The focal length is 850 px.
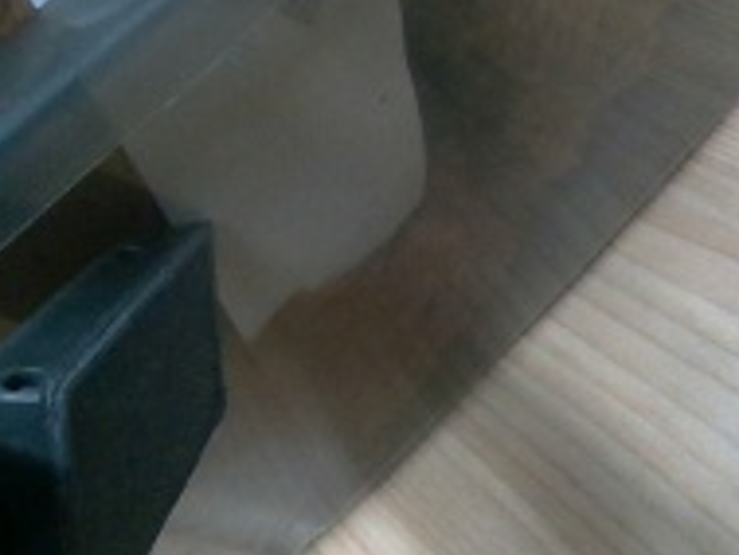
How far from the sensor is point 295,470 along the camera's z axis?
160 millimetres

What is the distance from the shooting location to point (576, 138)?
15.8 centimetres

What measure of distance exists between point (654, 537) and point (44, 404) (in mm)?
125

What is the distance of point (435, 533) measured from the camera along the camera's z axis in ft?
0.567

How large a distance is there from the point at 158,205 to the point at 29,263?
0.014 meters

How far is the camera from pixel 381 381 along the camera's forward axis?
16.2 centimetres

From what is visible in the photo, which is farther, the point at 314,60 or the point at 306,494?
the point at 306,494

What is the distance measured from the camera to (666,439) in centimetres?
16.3

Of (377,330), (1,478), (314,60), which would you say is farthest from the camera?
(377,330)

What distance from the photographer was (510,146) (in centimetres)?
14.2

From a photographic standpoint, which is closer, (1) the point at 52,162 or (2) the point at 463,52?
(1) the point at 52,162

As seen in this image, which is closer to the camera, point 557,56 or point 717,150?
point 557,56

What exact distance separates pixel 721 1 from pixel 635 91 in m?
0.027

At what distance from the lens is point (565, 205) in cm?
16.8

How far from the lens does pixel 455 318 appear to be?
0.544 feet

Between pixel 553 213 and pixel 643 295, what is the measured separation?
0.099 feet

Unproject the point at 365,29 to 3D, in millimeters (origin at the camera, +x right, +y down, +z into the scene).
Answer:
(0, -28, 95)

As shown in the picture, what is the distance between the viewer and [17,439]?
6.8cm

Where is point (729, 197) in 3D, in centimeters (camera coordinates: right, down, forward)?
(8.0, -1.8, 18.1)

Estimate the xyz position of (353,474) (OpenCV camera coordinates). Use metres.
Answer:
(-0.003, 0.040, 0.174)

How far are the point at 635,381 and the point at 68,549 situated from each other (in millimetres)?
127

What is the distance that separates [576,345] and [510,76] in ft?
0.240

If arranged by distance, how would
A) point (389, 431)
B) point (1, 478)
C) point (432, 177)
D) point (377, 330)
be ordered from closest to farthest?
point (1, 478)
point (432, 177)
point (377, 330)
point (389, 431)
